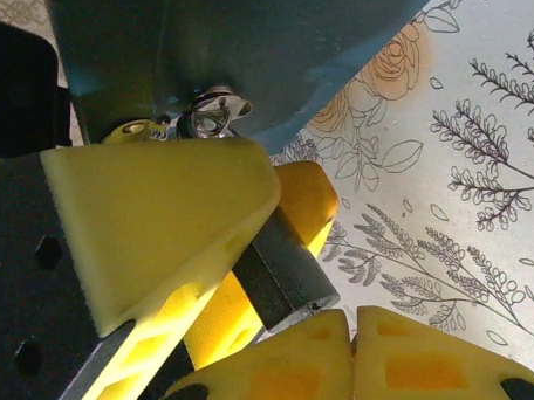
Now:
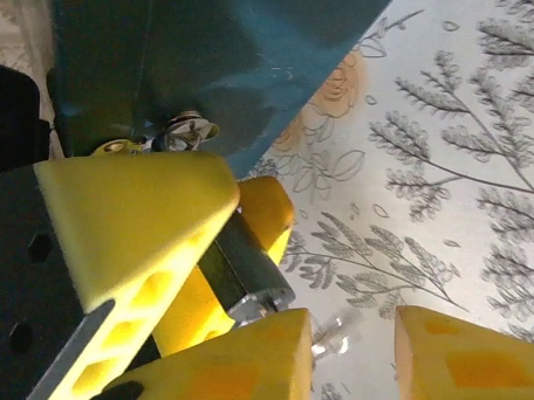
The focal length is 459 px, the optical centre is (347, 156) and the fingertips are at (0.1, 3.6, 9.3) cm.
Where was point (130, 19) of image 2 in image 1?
out of view
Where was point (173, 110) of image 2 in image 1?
[202, 85]
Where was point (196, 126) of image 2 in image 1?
[226, 103]
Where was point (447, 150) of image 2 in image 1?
[533, 152]
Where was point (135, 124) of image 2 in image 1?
[157, 101]
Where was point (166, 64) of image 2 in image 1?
[193, 31]
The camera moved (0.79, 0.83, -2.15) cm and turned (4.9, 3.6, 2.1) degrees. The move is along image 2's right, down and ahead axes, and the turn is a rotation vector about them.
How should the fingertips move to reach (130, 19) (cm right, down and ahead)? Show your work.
Same point in image 1: out of view, so can't triangulate
Depth ≈ 8.3 cm
Right of the camera = (x - centre x) * depth / focal length = (130 - 347) * 8.3 / 459 = -3.9 cm
Down from the camera = (y - centre y) * depth / focal length = (19 - 156) * 8.3 / 459 = -2.5 cm
Offset = (right, down, depth) - fingertips = (-3.9, -2.5, 8.3) - (0.1, 3.6, 9.3) = (-4.0, -6.1, -1.0) cm
If I closed now, would that point be between the fingertips? no
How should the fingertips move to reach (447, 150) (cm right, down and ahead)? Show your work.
Same point in image 1: (533, 152)
Lens distortion: small
Without the rotation = (533, 152) rotated by (-4.9, -3.6, -2.1) degrees = (501, 185)
Shift in x = 501 - 447 = 54 px
Pixels from centre = 501 - 347 = 154 px
Depth = (focal length * move right - pixels from centre * move ahead) / shift = (459 * 0.79 - 154 * (-2.15)) / 54 = (362.61 - (-331.1)) / 54 = 693.71 / 54 = 12.8 cm
Right of the camera = (x - centre x) * depth / focal length = (447 - 347) * 12.8 / 459 = 2.8 cm
Down from the camera = (y - centre y) * depth / focal length = (150 - 156) * 12.8 / 459 = -0.2 cm
Offset = (right, down, depth) - fingertips = (2.8, -0.2, 12.8) - (0.1, 3.6, 9.3) = (2.7, -3.8, 3.5) cm
If I closed now, would that point be between the fingertips? no
